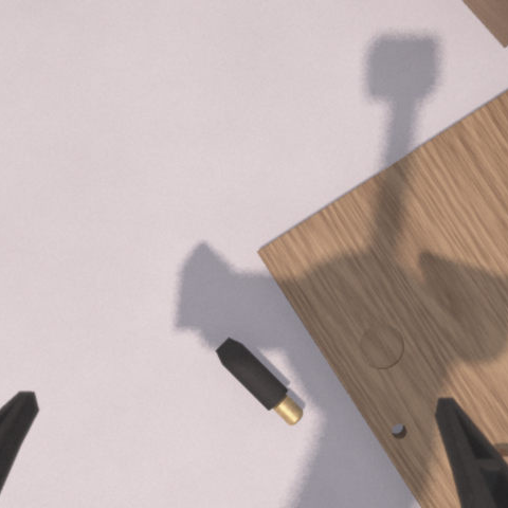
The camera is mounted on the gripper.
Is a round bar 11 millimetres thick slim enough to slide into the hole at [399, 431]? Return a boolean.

False

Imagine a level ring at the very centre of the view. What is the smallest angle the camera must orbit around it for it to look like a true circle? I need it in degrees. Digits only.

3

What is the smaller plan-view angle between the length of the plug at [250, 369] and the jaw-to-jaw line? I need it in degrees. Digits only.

44

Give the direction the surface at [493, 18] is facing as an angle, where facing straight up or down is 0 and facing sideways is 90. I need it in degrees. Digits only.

90

